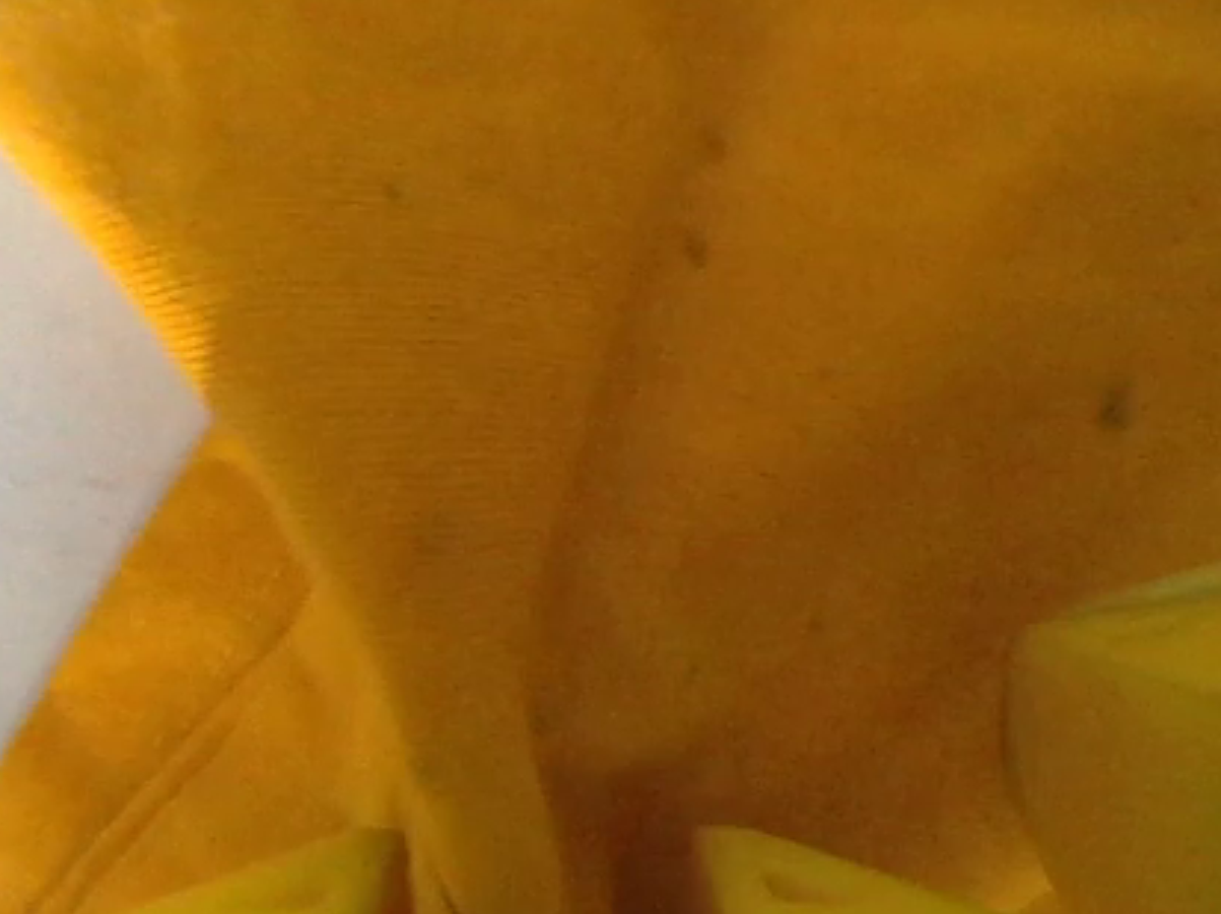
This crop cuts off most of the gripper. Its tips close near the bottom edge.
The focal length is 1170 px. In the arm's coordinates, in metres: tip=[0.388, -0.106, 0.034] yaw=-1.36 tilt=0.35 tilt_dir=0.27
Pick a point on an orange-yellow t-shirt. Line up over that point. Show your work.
Orange-yellow t-shirt: at (761, 193)
Going straight down, the gripper lands at: (544, 889)
Offset right in the picture ≈ 0.019 m
Offset up in the picture ≈ 0.056 m
Picture right, in the arm's axes = (cos(yaw), sin(yaw)) = (cos(-1.36), sin(-1.36)) = (0.209, -0.978)
Picture up, in the arm's axes = (-sin(yaw), cos(yaw)) = (0.978, 0.209)
Move = offset right × picture right + offset up × picture up = 0.019 × (0.209, -0.978) + 0.056 × (0.978, 0.209) = (0.059, -0.007) m
New position = tip + move = (0.388, -0.106) + (0.059, -0.007) = (0.447, -0.113) m
Length of the move = √(0.059² + (-0.007)²) = 0.059 m
Lined up before moving (within 0.02 m)? 0.059 ≥ 0.02, so no
